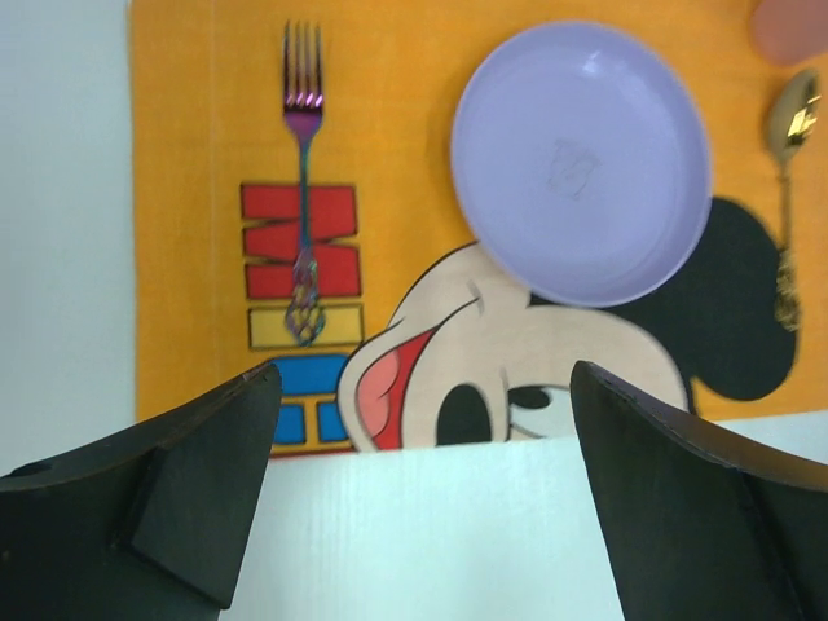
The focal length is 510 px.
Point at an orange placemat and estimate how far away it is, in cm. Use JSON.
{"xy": [216, 164], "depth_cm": 32.2}
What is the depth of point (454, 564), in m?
0.35
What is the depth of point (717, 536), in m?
0.07
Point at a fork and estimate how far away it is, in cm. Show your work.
Pixel: (303, 74)
Opposite edges: (302, 27), (304, 345)
Apparent size = √((304 − 302)² + (345 − 27)²) = 318 px
True size ≈ 21.3 cm
Distance from the camera = focal length × true size ÷ apparent size = 510 × 21.3 ÷ 318 = 34.2 cm
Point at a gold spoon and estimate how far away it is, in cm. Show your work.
Pixel: (792, 119)
Opposite edges: (775, 316), (796, 75)
Apparent size = √((796 − 775)² + (316 − 75)²) = 242 px
True size ≈ 19.0 cm
Distance from the camera = focal length × true size ÷ apparent size = 510 × 19.0 ÷ 242 = 40.0 cm
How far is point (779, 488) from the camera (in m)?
0.06
